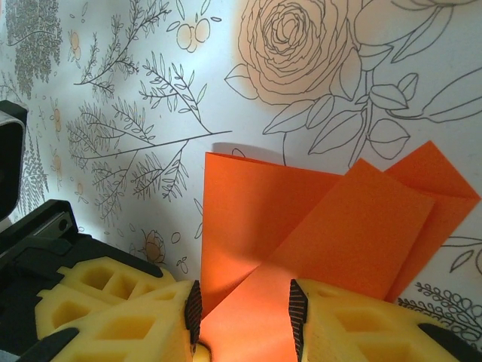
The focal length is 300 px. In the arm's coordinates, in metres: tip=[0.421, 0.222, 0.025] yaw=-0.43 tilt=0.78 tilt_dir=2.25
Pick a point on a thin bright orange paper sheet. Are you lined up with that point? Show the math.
Thin bright orange paper sheet: at (256, 204)
Spot straight below the gripper: (256, 287)
Error right in the image ~ -0.001 m
Error up in the image ~ 0.027 m
Image right, in the arm's axes = (cos(yaw), sin(yaw)) = (cos(-0.43), sin(-0.43)) = (0.909, -0.417)
Image up, in the arm's axes = (-sin(yaw), cos(yaw)) = (0.417, 0.909)
Move = error right * image right + error up * image up = -0.001 * (0.909, -0.417) + 0.027 * (0.417, 0.909) = (0.010, 0.025) m
Goal = tip + move = (0.421, 0.222) + (0.010, 0.025) = (0.431, 0.247) m
Distance to move = sqrt(0.010**2 + 0.025**2) = 0.027 m
Lined up (within 0.02 m)? 0.027 >= 0.02, so no
